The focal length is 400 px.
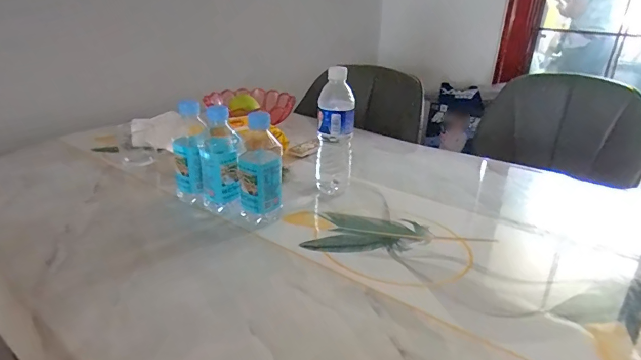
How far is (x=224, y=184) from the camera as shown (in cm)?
65.7

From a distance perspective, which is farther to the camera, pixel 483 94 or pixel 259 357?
pixel 483 94

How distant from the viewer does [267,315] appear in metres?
0.451

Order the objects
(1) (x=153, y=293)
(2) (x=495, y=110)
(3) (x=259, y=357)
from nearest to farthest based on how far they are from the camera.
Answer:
1. (3) (x=259, y=357)
2. (1) (x=153, y=293)
3. (2) (x=495, y=110)

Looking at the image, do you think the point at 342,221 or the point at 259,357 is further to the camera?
the point at 342,221

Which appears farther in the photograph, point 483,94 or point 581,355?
point 483,94

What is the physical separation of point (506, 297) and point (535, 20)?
6.000ft

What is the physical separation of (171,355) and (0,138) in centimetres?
47.0

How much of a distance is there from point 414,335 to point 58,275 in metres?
0.445

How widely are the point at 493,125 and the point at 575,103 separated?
0.857 ft

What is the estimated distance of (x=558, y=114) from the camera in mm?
1381

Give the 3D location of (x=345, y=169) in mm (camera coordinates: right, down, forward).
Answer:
(46, -20, 753)

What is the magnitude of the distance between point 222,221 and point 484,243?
42.5 cm

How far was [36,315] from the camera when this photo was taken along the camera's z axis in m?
0.445

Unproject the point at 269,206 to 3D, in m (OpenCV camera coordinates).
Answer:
(-0.082, 0.042, 0.640)

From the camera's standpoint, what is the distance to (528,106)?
1.402 meters

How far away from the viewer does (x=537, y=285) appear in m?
0.536

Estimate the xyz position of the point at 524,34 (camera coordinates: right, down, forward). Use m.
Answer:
(0.995, -0.713, 1.954)

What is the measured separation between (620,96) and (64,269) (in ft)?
5.052

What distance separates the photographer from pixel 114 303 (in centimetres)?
46.6

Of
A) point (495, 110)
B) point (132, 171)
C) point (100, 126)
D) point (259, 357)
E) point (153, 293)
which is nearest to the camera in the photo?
point (259, 357)

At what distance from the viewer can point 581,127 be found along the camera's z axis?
4.402 feet

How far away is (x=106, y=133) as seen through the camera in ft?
3.329
